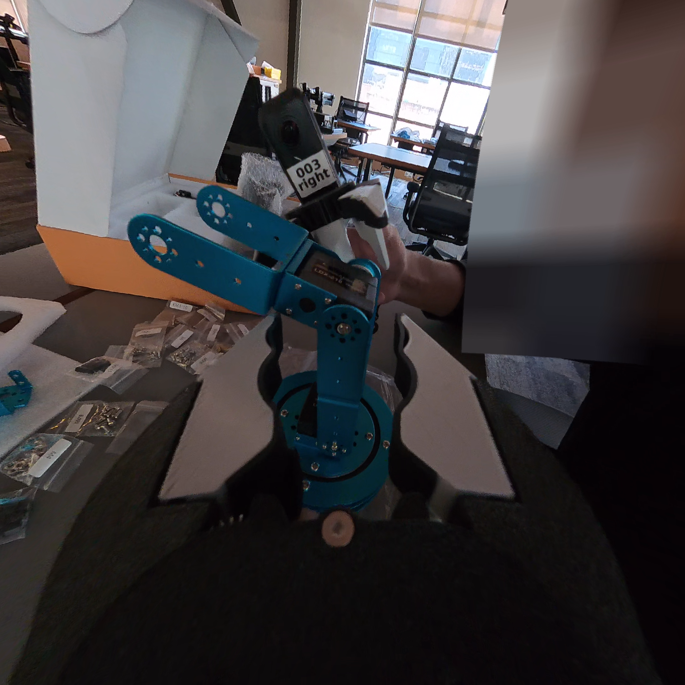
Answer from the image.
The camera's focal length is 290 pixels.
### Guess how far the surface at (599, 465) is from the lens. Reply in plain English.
The surface at (599, 465) lies at roughly 27.8 centimetres from the camera.

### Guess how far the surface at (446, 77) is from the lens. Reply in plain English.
The surface at (446, 77) lies at roughly 471.5 centimetres from the camera.

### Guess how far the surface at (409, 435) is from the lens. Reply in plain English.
The surface at (409, 435) lies at roughly 7.4 centimetres from the camera.

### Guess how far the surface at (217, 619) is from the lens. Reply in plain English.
The surface at (217, 619) lies at roughly 4.1 centimetres from the camera.

